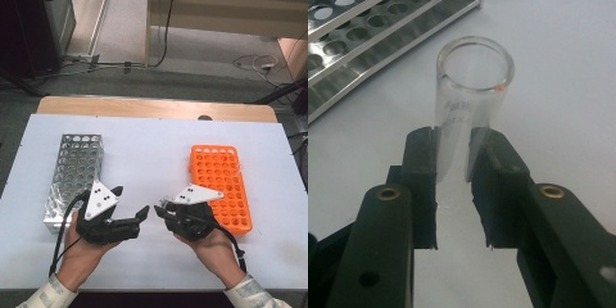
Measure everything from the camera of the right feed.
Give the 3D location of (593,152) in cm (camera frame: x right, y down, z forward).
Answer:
(9.9, -0.1, 22.1)

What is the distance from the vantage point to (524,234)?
0.081 m

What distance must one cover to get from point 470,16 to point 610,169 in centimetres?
21.5

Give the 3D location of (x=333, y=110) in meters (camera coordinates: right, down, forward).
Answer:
(-0.113, -0.038, 0.234)

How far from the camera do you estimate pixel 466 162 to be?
0.288ft

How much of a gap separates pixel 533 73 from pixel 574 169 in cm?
10.2

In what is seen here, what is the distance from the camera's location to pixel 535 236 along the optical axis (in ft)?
0.246

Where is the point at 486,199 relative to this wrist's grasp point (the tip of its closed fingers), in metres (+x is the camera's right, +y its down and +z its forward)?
(0.010, 0.007, -0.026)

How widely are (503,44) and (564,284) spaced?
0.269 m

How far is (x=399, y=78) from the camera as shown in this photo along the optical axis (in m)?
0.257

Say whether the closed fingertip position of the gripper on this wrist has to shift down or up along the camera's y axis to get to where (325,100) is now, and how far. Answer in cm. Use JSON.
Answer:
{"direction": "up", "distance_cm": 5.1}

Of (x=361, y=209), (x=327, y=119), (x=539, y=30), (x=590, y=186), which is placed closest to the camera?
(x=361, y=209)

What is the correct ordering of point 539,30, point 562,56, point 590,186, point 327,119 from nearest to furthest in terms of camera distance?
point 590,186 < point 327,119 < point 562,56 < point 539,30

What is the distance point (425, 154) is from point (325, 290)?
4.4 cm

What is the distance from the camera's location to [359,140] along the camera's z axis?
219 mm

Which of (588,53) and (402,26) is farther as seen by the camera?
(588,53)

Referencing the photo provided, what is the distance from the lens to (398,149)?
0.216 metres

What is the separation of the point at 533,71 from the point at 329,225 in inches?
8.57

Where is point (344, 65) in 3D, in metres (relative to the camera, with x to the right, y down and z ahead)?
(-0.099, -0.074, 0.226)

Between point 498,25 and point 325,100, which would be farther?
point 498,25

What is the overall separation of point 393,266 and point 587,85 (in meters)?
0.255

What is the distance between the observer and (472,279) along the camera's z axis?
0.170m

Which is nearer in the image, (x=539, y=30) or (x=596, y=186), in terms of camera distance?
(x=596, y=186)

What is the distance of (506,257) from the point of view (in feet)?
0.583

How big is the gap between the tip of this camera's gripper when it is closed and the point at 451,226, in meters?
0.085

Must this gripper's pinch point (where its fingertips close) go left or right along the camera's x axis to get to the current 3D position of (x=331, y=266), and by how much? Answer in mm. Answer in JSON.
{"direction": "left", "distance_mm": 27}

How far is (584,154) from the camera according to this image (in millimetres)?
220
